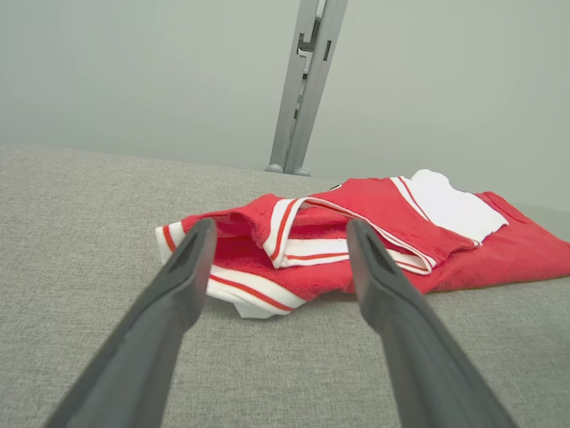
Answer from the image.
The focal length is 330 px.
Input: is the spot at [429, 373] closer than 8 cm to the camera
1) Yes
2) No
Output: 1
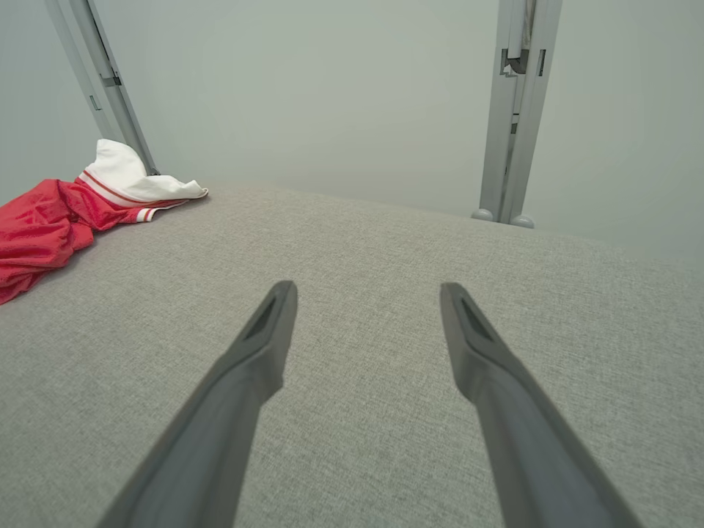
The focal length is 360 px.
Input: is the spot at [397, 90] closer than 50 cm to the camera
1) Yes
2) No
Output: 2
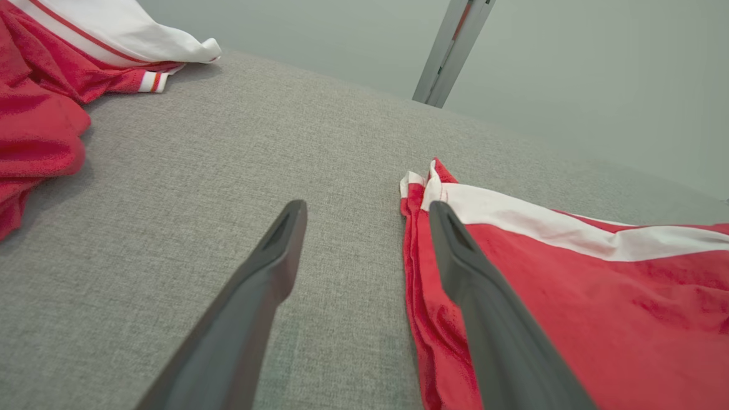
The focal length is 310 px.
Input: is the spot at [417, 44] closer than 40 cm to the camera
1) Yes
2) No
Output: 2
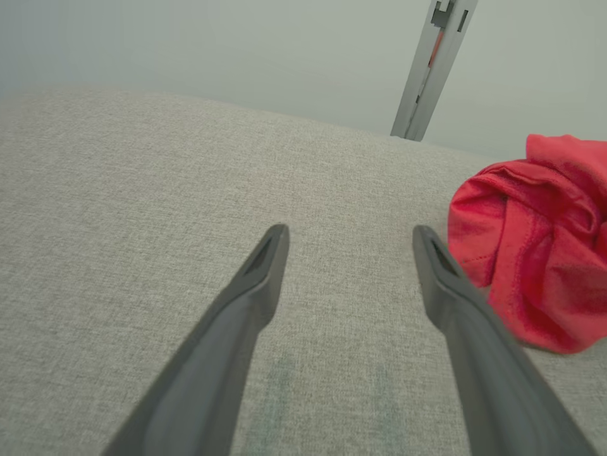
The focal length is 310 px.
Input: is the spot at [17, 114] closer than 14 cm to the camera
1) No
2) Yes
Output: 1
